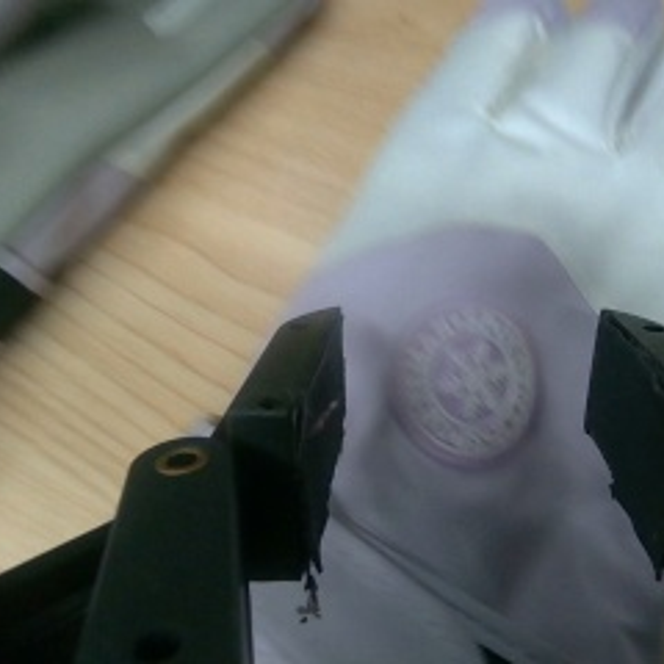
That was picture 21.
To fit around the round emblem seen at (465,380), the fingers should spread 3.3cm.
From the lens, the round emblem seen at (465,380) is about 14.0cm away.
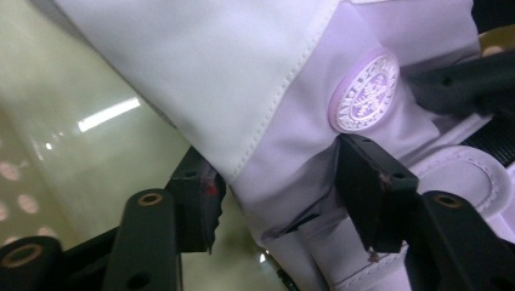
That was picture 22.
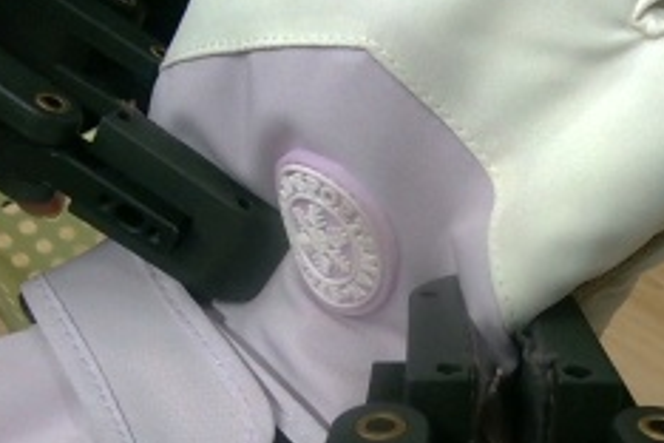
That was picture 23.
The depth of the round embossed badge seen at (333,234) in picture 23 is 10.8cm.
